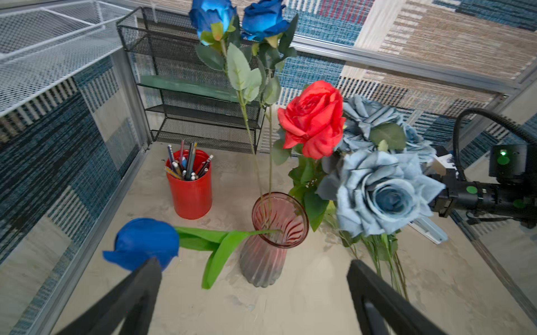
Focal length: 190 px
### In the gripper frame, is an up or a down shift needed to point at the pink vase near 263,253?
down

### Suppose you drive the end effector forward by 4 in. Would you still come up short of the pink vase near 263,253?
yes

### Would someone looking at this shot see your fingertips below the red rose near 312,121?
yes

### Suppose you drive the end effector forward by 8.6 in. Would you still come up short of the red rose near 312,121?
no

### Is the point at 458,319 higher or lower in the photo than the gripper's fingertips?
lower

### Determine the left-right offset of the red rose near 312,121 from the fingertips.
right by 6.2 cm

